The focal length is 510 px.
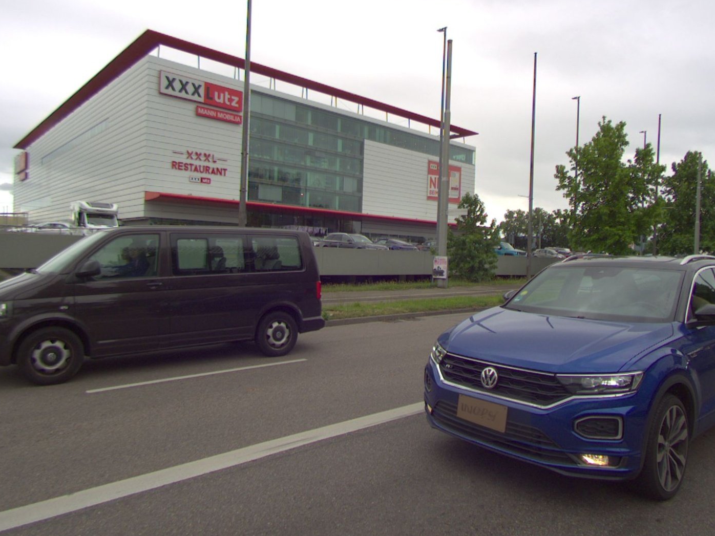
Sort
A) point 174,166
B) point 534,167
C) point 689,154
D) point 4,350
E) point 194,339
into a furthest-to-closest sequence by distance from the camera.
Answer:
point 174,166
point 689,154
point 534,167
point 194,339
point 4,350

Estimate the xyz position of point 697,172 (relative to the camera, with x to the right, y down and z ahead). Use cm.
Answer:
(2897, -784, 4284)

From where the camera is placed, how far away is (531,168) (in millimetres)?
25433

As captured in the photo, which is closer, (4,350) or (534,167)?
(4,350)

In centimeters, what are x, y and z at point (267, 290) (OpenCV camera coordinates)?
(-136, 33, 768)

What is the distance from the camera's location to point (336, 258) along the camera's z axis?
24.2m

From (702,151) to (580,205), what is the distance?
49.6 feet

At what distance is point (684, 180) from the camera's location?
140 ft

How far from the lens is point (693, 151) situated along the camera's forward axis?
1713 inches

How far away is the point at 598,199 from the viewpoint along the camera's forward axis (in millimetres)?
32868

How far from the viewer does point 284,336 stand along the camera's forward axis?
790 centimetres

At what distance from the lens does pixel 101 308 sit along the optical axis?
6.41 meters

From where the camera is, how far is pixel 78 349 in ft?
20.3

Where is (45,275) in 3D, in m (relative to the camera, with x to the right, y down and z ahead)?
(-3.83, 0.09, 6.28)

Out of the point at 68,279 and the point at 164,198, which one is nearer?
the point at 68,279

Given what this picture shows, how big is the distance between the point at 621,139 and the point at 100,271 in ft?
113

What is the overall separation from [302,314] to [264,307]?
2.28 ft

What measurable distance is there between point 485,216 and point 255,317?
1829 centimetres

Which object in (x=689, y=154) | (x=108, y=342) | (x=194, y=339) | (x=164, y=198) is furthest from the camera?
(x=164, y=198)

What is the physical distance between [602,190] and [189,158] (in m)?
57.3

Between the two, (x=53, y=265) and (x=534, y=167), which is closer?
(x=53, y=265)

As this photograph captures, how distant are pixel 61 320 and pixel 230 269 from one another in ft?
7.21

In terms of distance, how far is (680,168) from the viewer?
143 feet
